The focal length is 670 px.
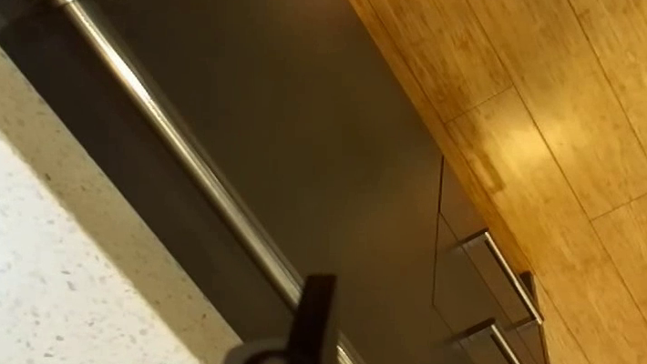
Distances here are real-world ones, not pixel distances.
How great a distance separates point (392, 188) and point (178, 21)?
0.340 meters

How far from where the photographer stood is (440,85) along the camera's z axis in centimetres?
114.9

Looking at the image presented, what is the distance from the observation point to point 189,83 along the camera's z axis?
0.426 m

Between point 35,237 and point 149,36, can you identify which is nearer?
point 35,237

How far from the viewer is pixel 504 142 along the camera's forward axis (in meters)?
1.163

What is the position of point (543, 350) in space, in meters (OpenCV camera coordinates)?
(0.336, 0.259, 0.982)

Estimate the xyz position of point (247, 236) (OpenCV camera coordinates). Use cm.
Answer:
(-3.9, 2.8, 34.9)

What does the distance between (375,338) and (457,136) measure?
756 mm

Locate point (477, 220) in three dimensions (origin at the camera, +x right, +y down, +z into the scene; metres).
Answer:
(0.266, 0.067, 1.137)

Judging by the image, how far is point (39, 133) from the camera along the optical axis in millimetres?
284

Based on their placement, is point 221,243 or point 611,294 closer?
point 221,243

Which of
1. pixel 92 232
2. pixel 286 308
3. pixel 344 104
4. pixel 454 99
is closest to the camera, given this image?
pixel 92 232

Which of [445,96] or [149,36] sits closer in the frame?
[149,36]

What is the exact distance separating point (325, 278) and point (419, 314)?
45.7 cm

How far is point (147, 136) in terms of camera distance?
0.341m

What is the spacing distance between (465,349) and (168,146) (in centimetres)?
43.0

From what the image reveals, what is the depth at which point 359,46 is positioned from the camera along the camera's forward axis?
937 mm

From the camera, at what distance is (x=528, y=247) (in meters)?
1.225

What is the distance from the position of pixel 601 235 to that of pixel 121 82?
1062 millimetres

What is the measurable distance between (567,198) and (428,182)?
15.18 inches

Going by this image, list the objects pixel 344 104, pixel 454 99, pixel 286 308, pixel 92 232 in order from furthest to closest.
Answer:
pixel 454 99 > pixel 344 104 > pixel 286 308 > pixel 92 232

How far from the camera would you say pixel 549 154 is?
115.4 centimetres

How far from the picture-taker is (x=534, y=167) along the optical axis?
3.833ft
